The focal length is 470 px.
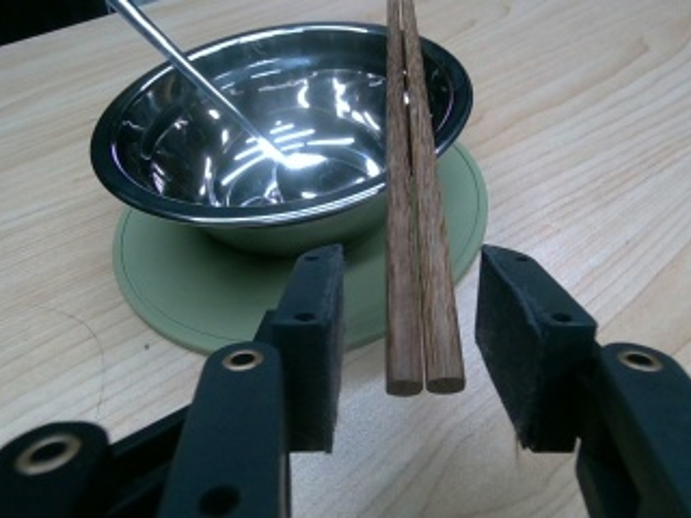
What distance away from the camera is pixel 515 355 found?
0.08 meters

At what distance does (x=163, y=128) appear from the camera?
26.8 centimetres

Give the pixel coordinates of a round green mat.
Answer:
[188,292]

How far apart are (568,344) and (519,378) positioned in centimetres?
1.4

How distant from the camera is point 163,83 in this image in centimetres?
26.7

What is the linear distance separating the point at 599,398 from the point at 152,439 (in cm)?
6.4

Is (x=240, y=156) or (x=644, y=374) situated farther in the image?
(x=240, y=156)

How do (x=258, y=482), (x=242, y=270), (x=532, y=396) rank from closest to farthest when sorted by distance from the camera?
(x=258, y=482) → (x=532, y=396) → (x=242, y=270)

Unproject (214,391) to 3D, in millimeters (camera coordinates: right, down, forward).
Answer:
(-18, 18, 64)

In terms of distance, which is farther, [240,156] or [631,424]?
[240,156]

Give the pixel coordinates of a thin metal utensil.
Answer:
(188, 74)

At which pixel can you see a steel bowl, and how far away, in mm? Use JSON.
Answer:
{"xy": [286, 119], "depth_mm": 305}

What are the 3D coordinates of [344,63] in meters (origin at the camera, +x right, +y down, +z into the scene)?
(0.000, -0.123, 0.296)

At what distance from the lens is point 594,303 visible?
233mm

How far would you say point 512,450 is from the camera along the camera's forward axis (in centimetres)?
19.4

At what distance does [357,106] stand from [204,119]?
94mm

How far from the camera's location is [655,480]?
51 mm

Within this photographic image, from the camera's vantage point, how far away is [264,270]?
0.25 m

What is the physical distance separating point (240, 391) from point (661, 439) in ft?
0.17

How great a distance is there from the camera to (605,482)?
0.07m
